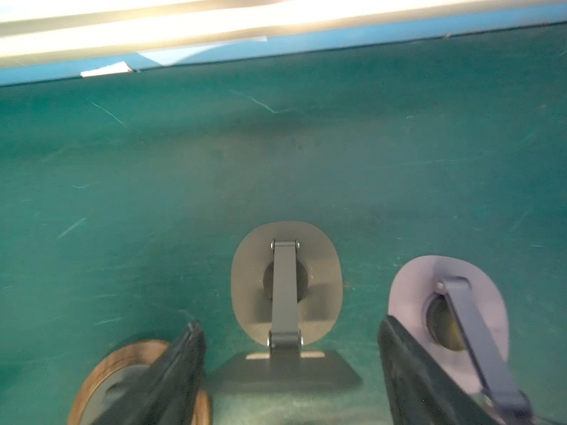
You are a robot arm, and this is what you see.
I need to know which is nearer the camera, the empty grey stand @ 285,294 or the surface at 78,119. empty grey stand @ 285,294
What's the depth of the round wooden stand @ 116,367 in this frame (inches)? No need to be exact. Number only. 7
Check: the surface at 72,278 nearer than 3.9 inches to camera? No
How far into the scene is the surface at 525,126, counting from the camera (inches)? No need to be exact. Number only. 8
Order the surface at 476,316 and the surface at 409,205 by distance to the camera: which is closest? surface at 476,316
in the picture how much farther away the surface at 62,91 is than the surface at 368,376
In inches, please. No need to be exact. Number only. 2
